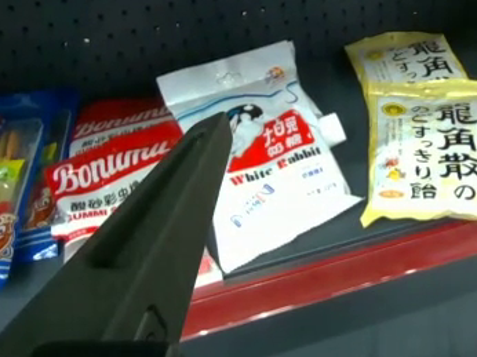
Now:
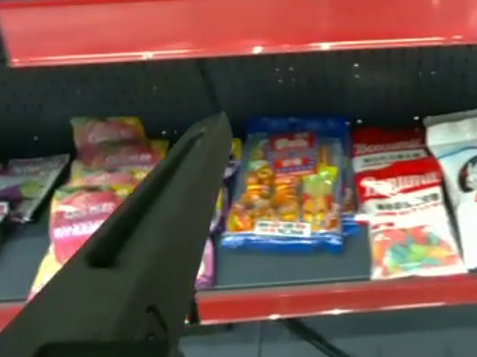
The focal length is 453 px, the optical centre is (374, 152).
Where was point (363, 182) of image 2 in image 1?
[57, 174]
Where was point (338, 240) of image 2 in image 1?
[3, 272]
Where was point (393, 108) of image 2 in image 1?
[134, 66]
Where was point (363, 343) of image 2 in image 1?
out of view
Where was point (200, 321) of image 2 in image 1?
out of view
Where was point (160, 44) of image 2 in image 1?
out of view
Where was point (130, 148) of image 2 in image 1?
out of view
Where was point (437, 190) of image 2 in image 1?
hidden
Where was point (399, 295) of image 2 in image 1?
hidden
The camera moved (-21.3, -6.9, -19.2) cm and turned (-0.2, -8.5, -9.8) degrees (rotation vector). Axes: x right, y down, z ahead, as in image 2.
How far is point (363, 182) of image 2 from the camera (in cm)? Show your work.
Match in image 1: (57, 174)
Lens distortion: small
With the camera's turn undone = (57, 174) rotated by (0.2, 8.5, 9.8) degrees = (149, 126)
Disparity in x = 149 - 363 = -214 px
Pixels from centre = 149 - 374 = -225 px
Depth = (focal length * move right - pixels from centre * move ahead) / disparity = (453 * (-21.3) - (-225) * (-19.2)) / (-214) = (-9648.9 - 4320) / (-214) = -13968.9 / (-214) = 65.3 cm
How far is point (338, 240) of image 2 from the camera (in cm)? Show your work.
Match in image 1: (3, 272)
Lens distortion: small
With the camera's turn undone = (3, 272) rotated by (0.2, 8.5, 9.8) degrees = (91, 205)
Disparity in x = 91 - 338 = -247 px
Pixels from centre = 91 - 374 = -283 px
Depth = (focal length * move right - pixels from centre * move ahead) / disparity = (453 * (-21.3) - (-283) * (-19.2)) / (-247) = (-9648.9 - 5433.6) / (-247) = -15082.5 / (-247) = 61.1 cm
